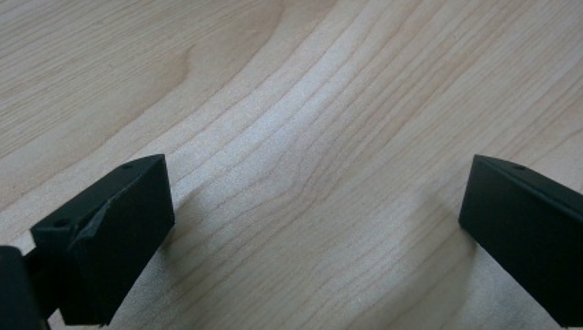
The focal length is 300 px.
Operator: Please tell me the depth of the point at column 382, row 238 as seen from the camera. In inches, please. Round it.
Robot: 4
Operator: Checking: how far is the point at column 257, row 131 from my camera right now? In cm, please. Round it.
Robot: 12
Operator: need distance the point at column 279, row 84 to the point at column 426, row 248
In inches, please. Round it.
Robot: 3
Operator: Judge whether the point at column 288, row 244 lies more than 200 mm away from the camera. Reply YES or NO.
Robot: NO.
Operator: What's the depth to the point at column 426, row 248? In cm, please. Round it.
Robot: 10
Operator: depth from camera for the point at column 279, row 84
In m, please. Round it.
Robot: 0.13
